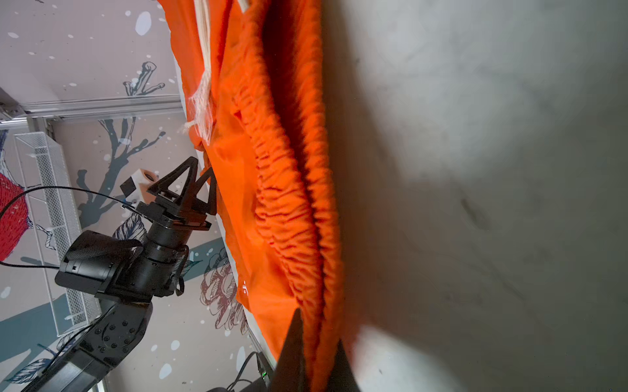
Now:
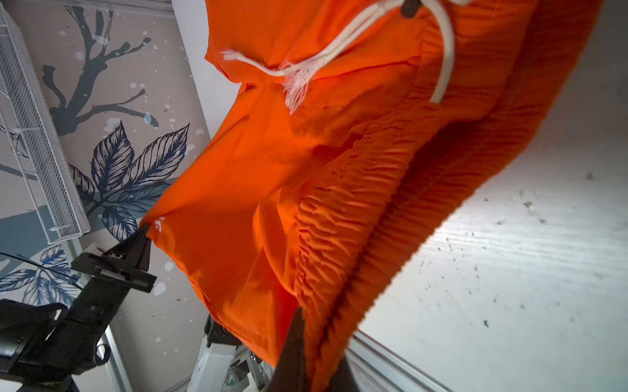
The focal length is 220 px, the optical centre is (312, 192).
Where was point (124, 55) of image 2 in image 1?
[143, 149]
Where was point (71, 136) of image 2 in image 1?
[93, 226]
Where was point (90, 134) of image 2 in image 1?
[109, 222]
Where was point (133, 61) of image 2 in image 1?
[150, 153]
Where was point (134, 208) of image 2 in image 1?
hidden
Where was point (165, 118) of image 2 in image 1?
hidden
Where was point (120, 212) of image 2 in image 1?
hidden
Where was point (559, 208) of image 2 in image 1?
out of view
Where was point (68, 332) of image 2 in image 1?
moved
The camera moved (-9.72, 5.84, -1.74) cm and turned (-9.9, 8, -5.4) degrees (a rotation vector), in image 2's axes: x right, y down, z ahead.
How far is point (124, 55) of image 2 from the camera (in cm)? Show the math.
In image 1: (143, 149)
Lens distortion: small, but non-square pixels can throw off triangulation
Estimated depth ≈ 60.4 cm
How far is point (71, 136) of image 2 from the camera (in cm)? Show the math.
In image 1: (93, 226)
Lens distortion: small
Corrected for the turn = (93, 226) rotated by (9.9, -8, 5.4) degrees = (22, 164)
Disparity in x = 22 − 71 = -49 px
Pixels from centre = 22 − 312 = -290 px
Depth = (focal length × move right − pixels from centre × move ahead) ÷ disparity = (220 × (-9.72) − (-290) × (-1.74)) ÷ (-49) = (-2138.4 − 504.6) ÷ (-49) = -2643 ÷ (-49) = 53.9 cm
